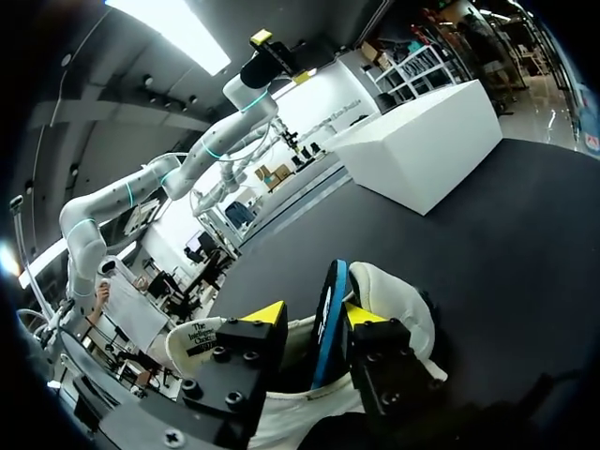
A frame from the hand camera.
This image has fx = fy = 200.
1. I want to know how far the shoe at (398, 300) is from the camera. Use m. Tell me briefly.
The shoe at (398, 300) appears at a camera distance of 0.108 meters.
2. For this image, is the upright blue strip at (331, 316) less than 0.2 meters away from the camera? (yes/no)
yes
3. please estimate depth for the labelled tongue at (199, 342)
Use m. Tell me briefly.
The distance from the camera to the labelled tongue at (199, 342) is 0.112 meters.
